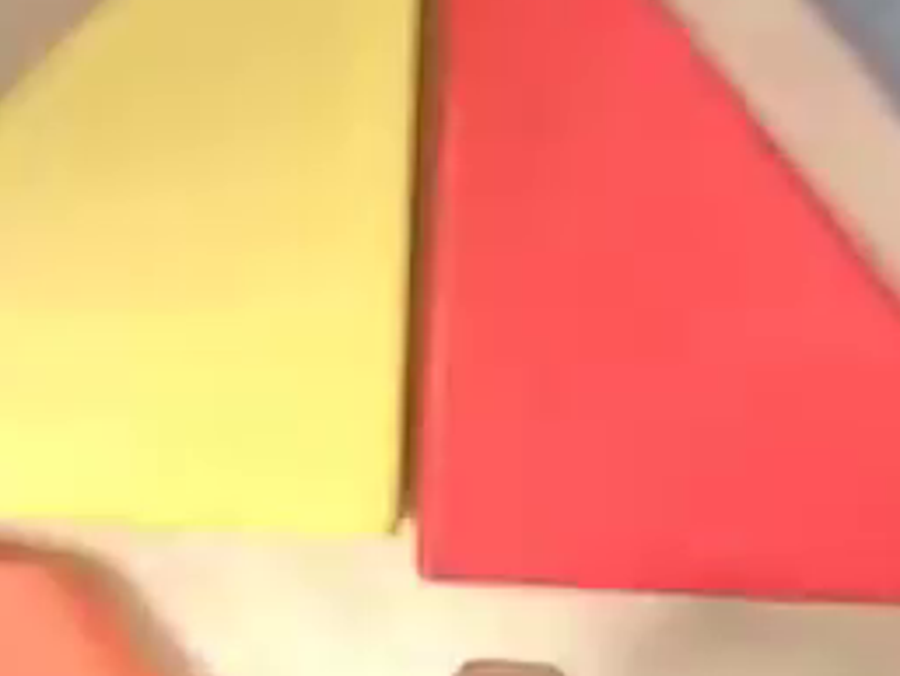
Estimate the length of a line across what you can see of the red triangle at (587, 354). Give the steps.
Physical span: about 4.3 cm
Opposite edges: (417, 492), (801, 182)
Span in pixels = sqrt((801 - 417)^2 + (492 - 182)^2) = 494 px
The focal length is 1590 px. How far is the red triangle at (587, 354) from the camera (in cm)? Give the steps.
Distance = focal length * physical span / span in pixels = 1590 * 4.3 / 494 = 13.8 cm
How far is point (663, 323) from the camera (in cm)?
14.0
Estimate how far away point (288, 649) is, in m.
0.153
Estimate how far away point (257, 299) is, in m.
0.137
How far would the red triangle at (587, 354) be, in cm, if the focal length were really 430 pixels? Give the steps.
Distance = focal length * physical span / span in pixels = 430 * 4.3 / 494 = 3.7 cm
